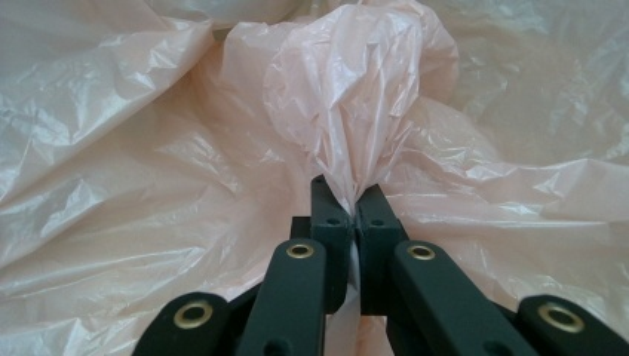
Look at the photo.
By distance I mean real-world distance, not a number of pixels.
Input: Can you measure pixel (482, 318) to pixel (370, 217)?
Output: Just about 36 mm.
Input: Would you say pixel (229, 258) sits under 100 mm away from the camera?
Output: no
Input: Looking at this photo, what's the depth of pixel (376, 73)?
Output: Estimated at 104 mm.
